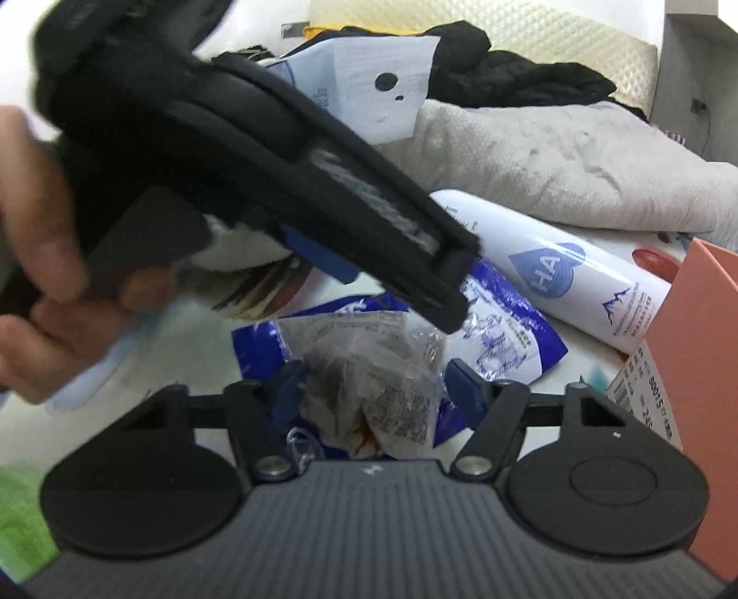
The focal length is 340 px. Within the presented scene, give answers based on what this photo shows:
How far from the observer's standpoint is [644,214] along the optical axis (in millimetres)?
302

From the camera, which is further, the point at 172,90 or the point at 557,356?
the point at 557,356

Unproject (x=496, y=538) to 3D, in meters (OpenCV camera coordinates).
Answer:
(0.018, 0.037, 0.038)

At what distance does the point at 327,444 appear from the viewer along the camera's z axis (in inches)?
5.15

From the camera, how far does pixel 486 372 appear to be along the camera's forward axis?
0.183 m

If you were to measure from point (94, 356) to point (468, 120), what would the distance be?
373 mm

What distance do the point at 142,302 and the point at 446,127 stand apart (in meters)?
0.326

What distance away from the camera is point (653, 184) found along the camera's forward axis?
0.297m

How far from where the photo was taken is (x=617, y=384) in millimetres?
147

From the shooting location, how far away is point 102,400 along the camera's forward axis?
157 millimetres

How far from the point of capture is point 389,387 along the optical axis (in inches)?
4.94

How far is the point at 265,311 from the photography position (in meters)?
0.226

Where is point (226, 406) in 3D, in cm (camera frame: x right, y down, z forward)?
(-3.8, 3.1, 7.9)

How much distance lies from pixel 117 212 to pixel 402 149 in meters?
0.315

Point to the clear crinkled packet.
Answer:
[374,373]

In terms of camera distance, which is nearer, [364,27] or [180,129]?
[180,129]

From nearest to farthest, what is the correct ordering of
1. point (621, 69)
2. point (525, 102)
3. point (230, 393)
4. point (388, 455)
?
point (230, 393)
point (388, 455)
point (525, 102)
point (621, 69)

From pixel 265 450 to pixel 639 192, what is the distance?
42.9cm
